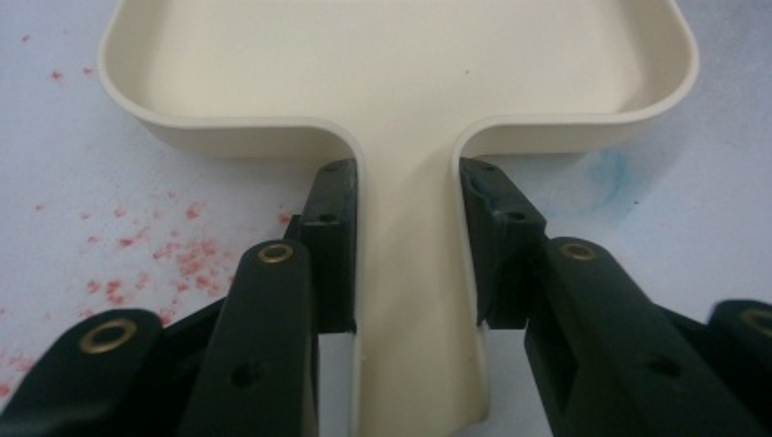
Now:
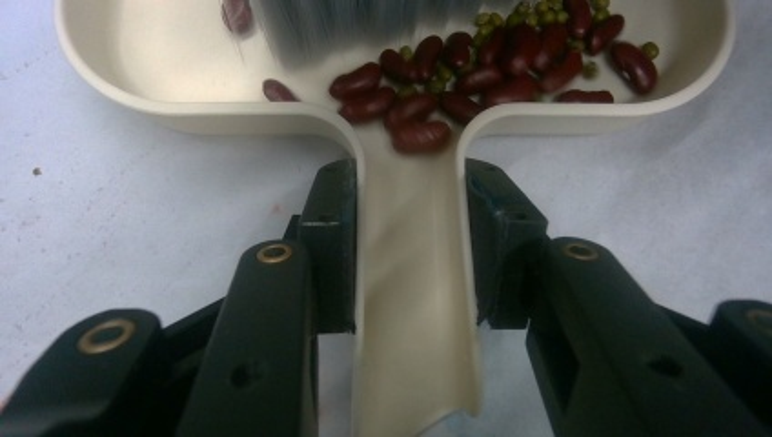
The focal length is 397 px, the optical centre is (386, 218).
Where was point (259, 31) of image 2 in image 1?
out of view
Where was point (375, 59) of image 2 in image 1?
out of view
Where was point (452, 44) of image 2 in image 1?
out of view
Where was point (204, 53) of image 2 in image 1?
out of view
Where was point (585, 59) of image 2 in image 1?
out of view
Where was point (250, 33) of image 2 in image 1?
out of view
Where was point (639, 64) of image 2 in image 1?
out of view
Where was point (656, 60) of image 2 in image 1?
out of view
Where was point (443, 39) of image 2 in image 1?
out of view
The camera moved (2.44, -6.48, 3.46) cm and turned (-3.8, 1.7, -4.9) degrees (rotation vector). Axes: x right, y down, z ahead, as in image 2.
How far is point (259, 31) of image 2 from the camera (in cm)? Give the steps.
Same point in image 1: out of view, so can't triangulate
Estimated depth ≈ 11.4 cm
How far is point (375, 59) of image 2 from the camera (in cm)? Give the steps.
Same point in image 1: out of view, so can't triangulate
Estimated depth ≈ 11.2 cm
